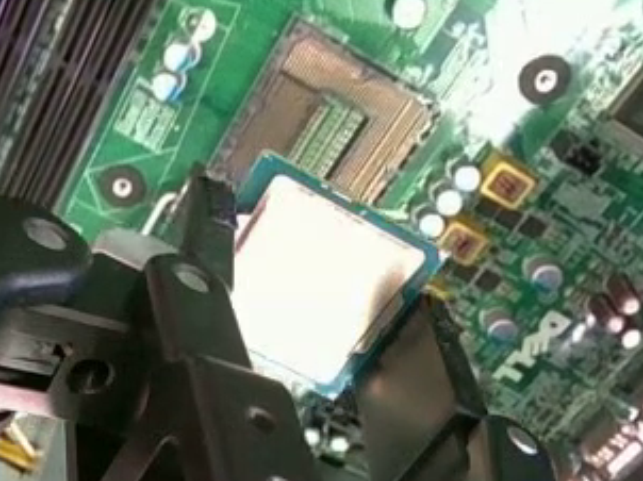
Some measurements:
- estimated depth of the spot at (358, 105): 21 cm
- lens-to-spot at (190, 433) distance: 8 cm
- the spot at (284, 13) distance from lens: 20 cm
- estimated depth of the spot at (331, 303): 15 cm
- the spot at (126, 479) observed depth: 9 cm
